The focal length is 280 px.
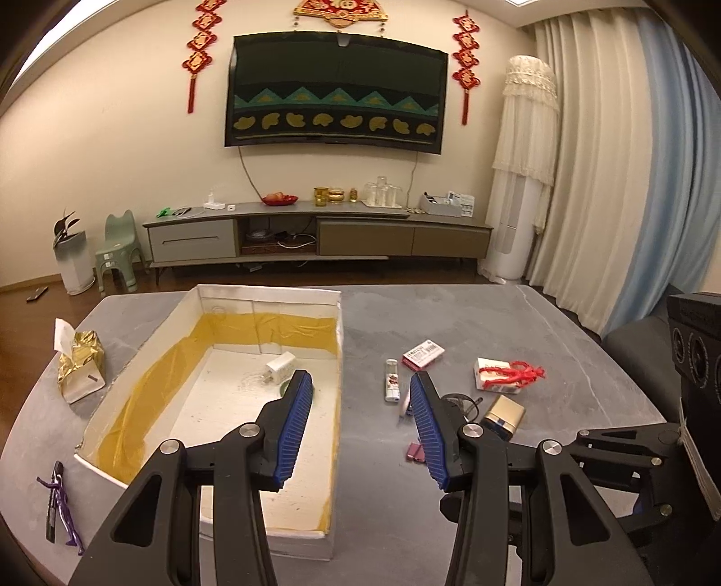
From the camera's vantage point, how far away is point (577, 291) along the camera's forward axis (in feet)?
4.865

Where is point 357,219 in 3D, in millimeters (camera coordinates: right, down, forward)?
(-18, -501, 1565)

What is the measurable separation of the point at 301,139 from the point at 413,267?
1.168 meters

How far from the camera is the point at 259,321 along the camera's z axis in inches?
15.71

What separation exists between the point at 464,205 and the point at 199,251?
6.121 feet

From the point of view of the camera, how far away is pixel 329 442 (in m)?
0.303

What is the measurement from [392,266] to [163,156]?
1.859 metres

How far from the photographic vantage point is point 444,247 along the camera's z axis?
1732 millimetres

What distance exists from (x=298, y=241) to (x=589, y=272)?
194.5cm

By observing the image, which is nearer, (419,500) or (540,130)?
(419,500)

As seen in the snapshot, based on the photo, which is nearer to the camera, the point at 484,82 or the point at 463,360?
the point at 463,360

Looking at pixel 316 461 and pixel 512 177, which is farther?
pixel 512 177

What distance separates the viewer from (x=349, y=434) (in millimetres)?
318

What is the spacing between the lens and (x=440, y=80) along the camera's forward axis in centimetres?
135.2

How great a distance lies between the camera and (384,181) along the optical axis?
1680 mm

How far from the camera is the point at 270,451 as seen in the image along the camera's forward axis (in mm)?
70

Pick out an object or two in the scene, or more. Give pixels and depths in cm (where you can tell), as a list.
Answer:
- red-white card box [422,355]: 43.8 cm
- TV cabinet [316,230]
- gold box [504,413]: 29.3 cm
- red-tasselled packet [505,375]: 38.4 cm
- small tube [391,380]: 39.1 cm
- gold tissue pack [81,361]

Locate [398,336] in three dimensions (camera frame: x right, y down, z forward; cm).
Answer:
(7.0, 5.6, 50.6)
